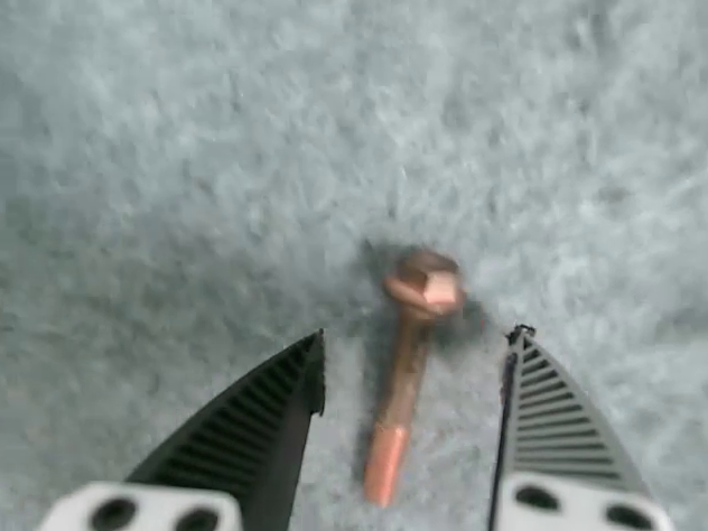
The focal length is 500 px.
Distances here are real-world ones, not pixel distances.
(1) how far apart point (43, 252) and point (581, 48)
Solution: 15.0 cm.
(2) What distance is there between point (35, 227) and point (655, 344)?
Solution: 17.0 cm.
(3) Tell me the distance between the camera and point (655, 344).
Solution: 12.8 cm.
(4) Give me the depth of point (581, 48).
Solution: 11.1 cm.
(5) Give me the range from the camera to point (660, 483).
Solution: 13.9 cm.
